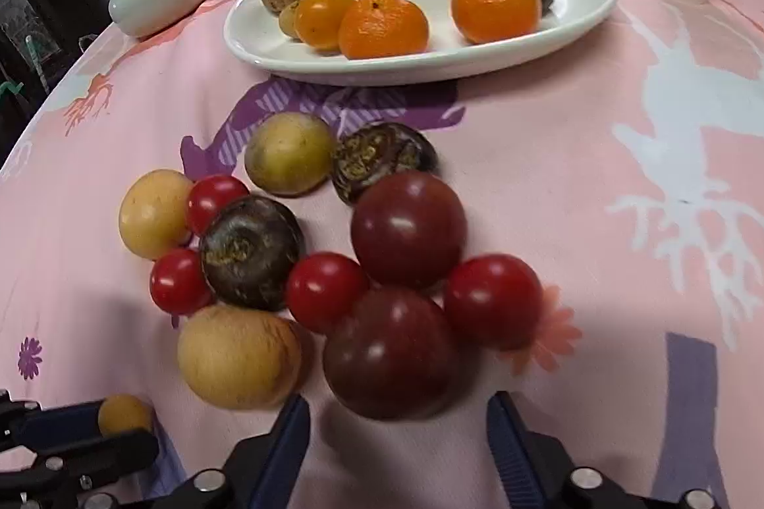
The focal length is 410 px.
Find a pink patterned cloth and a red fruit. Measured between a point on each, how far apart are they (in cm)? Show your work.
Pink patterned cloth: at (703, 182), depth: about 13.5 cm
Red fruit: at (326, 283), depth: about 12.5 cm
Offset in the image plane: about 16.2 cm
Depth offset = 13.5 - 12.5 = 1.0 cm
Straight-line distance = sqrt(offset in the image plane^2 + depth offset^2) = sqrt(16.2^2 + 1.0^2) = 16.2 cm
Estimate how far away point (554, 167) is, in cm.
15.4
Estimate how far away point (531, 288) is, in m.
0.12
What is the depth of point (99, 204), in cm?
21.0
